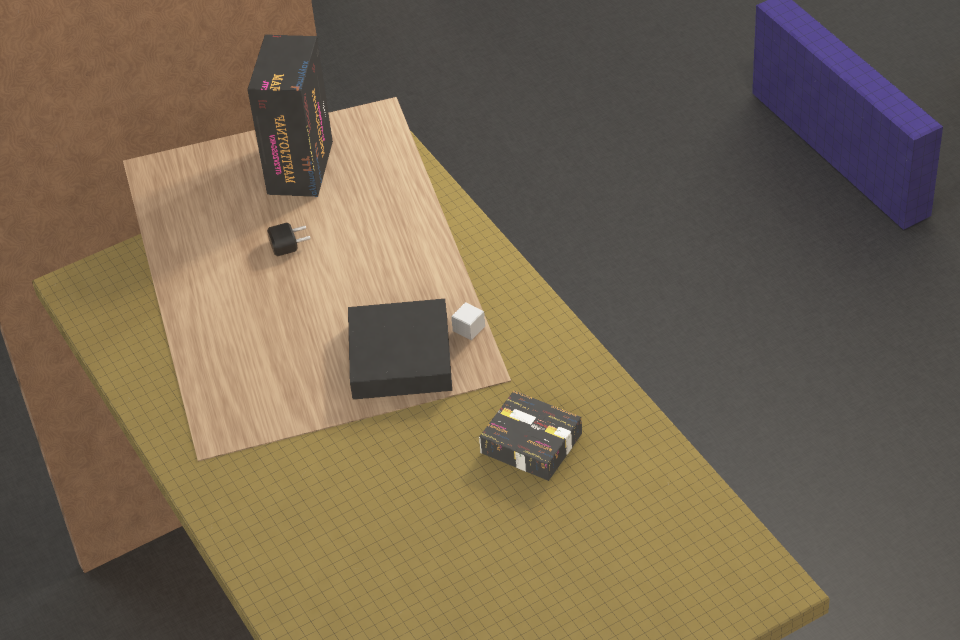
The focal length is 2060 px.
**Let me know the depth of the charger near (284,238). (Unit: meters) A rough figure will do. Format: JSON**
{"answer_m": 2.4}

**What's the depth of the box near (399,349) in this frame in meters? A rough figure will do. Format: JSON**
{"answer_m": 2.3}

**Pick the farther one: the spot at pixel (469,329) or the spot at pixel (253,0). Format: JSON**
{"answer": "spot at pixel (253,0)"}

